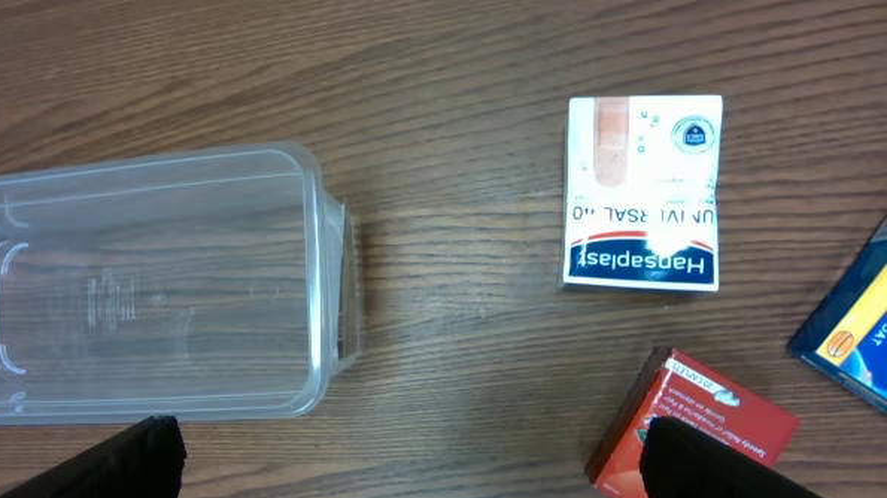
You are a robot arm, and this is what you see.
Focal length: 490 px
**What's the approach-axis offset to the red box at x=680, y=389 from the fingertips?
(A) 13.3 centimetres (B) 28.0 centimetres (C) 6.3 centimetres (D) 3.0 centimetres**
A

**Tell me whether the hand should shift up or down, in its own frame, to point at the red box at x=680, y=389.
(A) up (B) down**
B

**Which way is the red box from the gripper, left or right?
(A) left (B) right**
B

